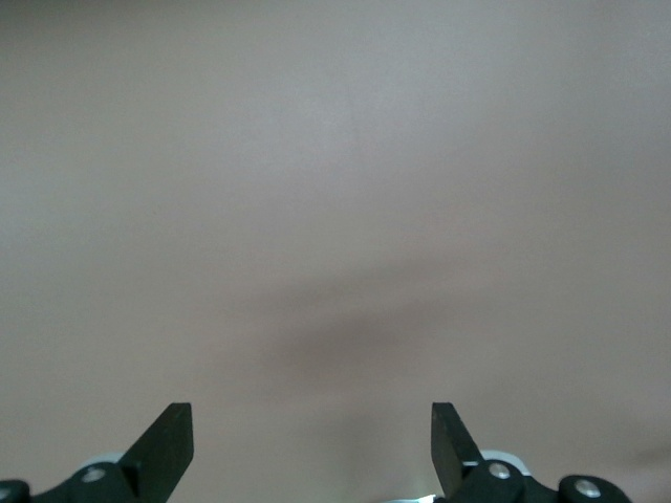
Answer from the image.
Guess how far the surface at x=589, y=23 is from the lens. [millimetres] 539mm.
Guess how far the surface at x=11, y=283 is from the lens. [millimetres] 628mm.
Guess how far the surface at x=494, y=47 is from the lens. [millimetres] 548mm.
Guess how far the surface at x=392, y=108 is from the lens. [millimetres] 566mm.
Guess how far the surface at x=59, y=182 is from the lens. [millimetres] 598mm.
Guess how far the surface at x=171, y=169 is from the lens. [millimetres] 590mm.
